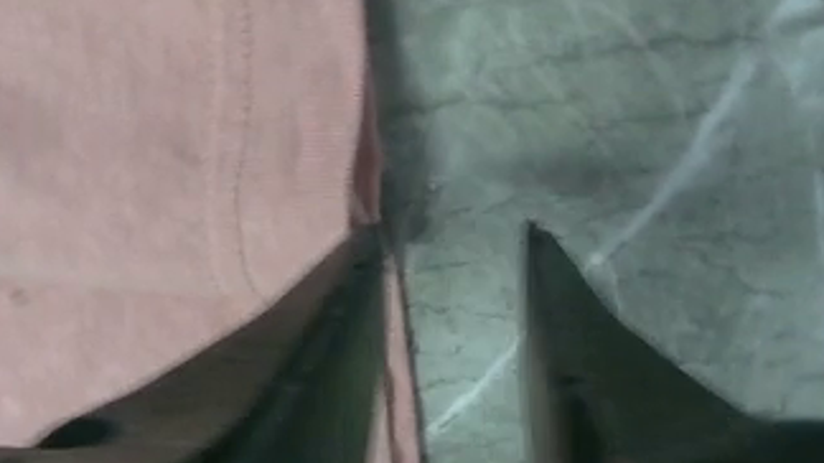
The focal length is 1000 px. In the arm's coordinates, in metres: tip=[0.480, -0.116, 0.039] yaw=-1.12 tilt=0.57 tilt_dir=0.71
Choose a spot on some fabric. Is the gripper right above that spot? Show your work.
Fabric: at (11, 95)
Going straight down, the gripper lands at: (478, 192)
Error right in the image ≈ -0.082 m
Error up in the image ≈ 0.015 m
Image right, in the arm's axes = (cos(yaw), sin(yaw)) = (cos(-1.12), sin(-1.12)) = (0.436, -0.900)
Image up, in the arm's axes = (-sin(yaw), cos(yaw)) = (0.900, 0.436)
Move = error right * image right + error up * image up = -0.082 * (0.436, -0.900) + 0.015 * (0.900, 0.436) = (-0.022, 0.080) m
Target = tip + move = (0.480, -0.116) + (-0.022, 0.080) = (0.458, -0.036) m
Distance to move = sqrt((-0.022)^2 + 0.080^2) = 0.083 m
Lined up (within 0.02 m)? 0.083 >= 0.02, so no
